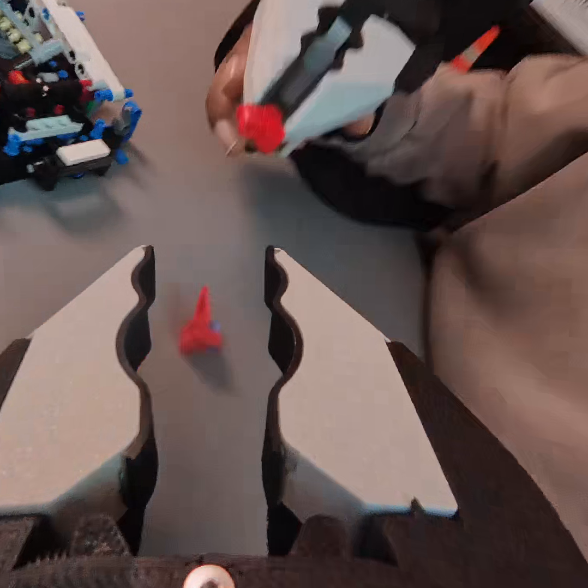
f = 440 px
Q: From this vantage point, how far off is the point at x=278, y=436?
A: around 7.4 cm
Q: Distance, the point at x=134, y=334 to the point at x=278, y=436?
A: around 4.2 cm
Q: How much distance lies between the point at x=193, y=122 and the point at x=66, y=288, point to point?
A: around 18.0 cm
Q: From the camera's point of view, which is nearer: the point at x=134, y=334 or the point at x=485, y=63?
A: the point at x=134, y=334
Q: Tell me how far into the scene the point at x=66, y=288 sits, measured from the camera.
A: around 17.3 cm
Q: Tell me whether the point at x=193, y=122 is closer to the camera than the point at x=280, y=479.
A: no
